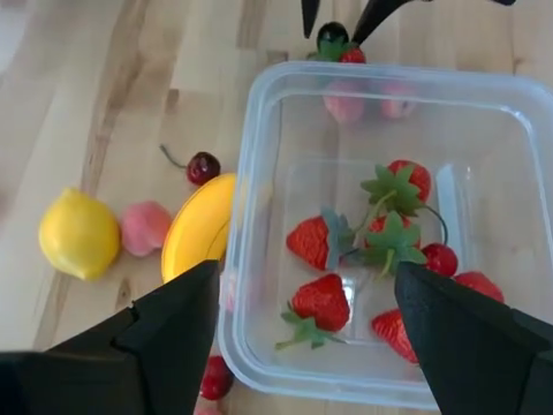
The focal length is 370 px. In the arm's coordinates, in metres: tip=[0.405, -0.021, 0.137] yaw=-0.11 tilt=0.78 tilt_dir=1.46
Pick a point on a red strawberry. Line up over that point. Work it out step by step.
Red strawberry: at (388, 326)
Spot straight below the gripper: (294, 324)
Error right in the image ≈ 0.053 m
Error up in the image ≈ 0.000 m
Image right, in the arm's axes = (cos(yaw), sin(yaw)) = (cos(-0.11), sin(-0.11)) = (0.994, -0.110)
Image up, in the arm's axes = (-sin(yaw), cos(yaw)) = (0.110, 0.994)
Move = error right × image right + error up × image up = 0.053 × (0.994, -0.110) + 0.000 × (0.110, 0.994) = (0.053, -0.006) m
Goal = tip + move = (0.405, -0.021) + (0.053, -0.006) = (0.458, -0.027) m
Length of the move = √(0.053² + (-0.006)²) = 0.053 m
Lined up before the move (within 0.02 m)? 0.053 ≥ 0.02, so no
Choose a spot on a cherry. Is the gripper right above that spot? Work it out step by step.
Cherry: at (204, 166)
Spot straight below the gripper: (294, 324)
Error right in the image ≈ -0.056 m
Error up in the image ≈ 0.099 m
Image right, in the arm's axes = (cos(yaw), sin(yaw)) = (cos(-0.11), sin(-0.11)) = (0.994, -0.110)
Image up, in the arm's axes = (-sin(yaw), cos(yaw)) = (0.110, 0.994)
Move = error right × image right + error up × image up = -0.056 × (0.994, -0.110) + 0.099 × (0.110, 0.994) = (-0.045, 0.105) m
Goal = tip + move = (0.405, -0.021) + (-0.045, 0.105) = (0.360, 0.084) m
Length of the move = √((-0.045)² + 0.105²) = 0.114 m
Lined up (within 0.02 m)? 0.114 ≥ 0.02, so no
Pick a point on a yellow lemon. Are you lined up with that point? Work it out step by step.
Yellow lemon: at (78, 228)
Spot straight below the gripper: (294, 324)
Error right in the image ≈ -0.121 m
Error up in the image ≈ 0.051 m
Image right, in the arm's axes = (cos(yaw), sin(yaw)) = (cos(-0.11), sin(-0.11)) = (0.994, -0.110)
Image up, in the arm's axes = (-sin(yaw), cos(yaw)) = (0.110, 0.994)
Move = error right × image right + error up × image up = -0.121 × (0.994, -0.110) + 0.051 × (0.110, 0.994) = (-0.115, 0.064) m
Goal = tip + move = (0.405, -0.021) + (-0.115, 0.064) = (0.290, 0.043) m
Length of the move = √((-0.115)² + 0.064²) = 0.132 m
Lined up (within 0.02 m)? 0.132 ≥ 0.02, so no
